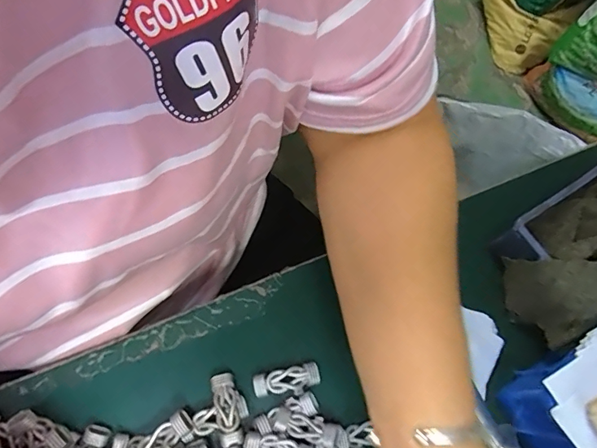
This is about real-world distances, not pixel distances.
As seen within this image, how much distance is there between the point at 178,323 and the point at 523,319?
262mm

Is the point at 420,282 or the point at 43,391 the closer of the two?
the point at 420,282

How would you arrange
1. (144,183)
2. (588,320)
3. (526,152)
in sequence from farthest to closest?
(526,152), (588,320), (144,183)

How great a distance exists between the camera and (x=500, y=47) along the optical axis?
155.5 cm

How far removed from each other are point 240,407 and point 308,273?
0.108m

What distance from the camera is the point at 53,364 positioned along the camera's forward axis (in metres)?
0.304

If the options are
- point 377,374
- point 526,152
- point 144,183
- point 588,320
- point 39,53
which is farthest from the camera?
point 526,152

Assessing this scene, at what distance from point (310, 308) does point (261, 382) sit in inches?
2.51

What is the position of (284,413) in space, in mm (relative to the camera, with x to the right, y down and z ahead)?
(-9, 128, 296)

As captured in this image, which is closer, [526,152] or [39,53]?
[39,53]

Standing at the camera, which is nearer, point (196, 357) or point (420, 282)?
point (420, 282)

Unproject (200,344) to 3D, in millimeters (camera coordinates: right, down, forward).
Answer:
(-71, 88, 319)

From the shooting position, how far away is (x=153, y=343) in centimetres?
31.6

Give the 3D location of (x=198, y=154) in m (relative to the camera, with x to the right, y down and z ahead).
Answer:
(-0.046, -0.032, 0.202)

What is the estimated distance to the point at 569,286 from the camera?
0.298 metres

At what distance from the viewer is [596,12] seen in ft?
3.962

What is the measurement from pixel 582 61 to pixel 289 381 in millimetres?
1342

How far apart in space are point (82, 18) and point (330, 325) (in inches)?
9.83

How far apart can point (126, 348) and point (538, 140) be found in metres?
0.586

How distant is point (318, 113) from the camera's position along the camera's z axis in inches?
9.34

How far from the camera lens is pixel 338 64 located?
8.24 inches

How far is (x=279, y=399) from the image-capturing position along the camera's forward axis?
0.308 meters

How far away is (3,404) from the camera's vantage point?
29.1 centimetres
